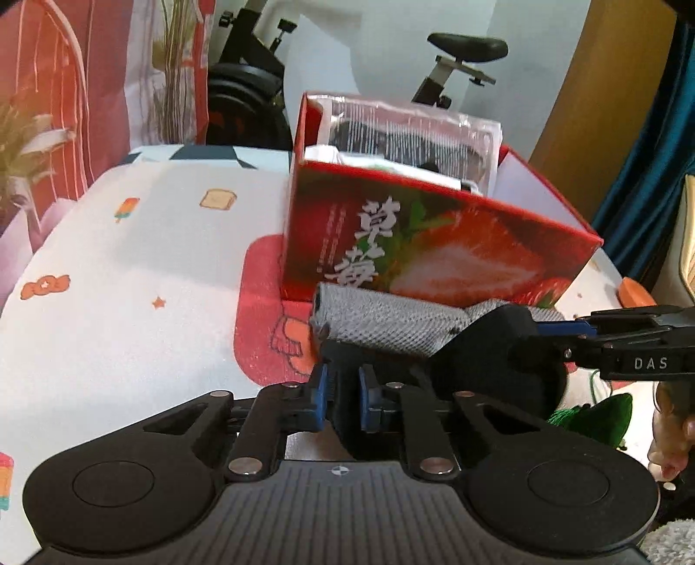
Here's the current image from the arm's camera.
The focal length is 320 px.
the black eye mask seen at (491,370)/the strawberry box seen at (434,247) farther from lens: The strawberry box
the gray knitted cloth seen at (382,324)/the surface at (478,82) farther from lens: The surface at (478,82)
the surface at (597,377)/the surface at (140,297) farther from lens: The surface at (597,377)
the surface at (361,63)/the surface at (554,405) farther from lens: The surface at (361,63)
the surface at (521,502)/the surface at (111,307) farther from lens: The surface at (111,307)
estimated 3D distance, the gray knitted cloth seen at (382,324) to the black eye mask seen at (491,370): 3 in
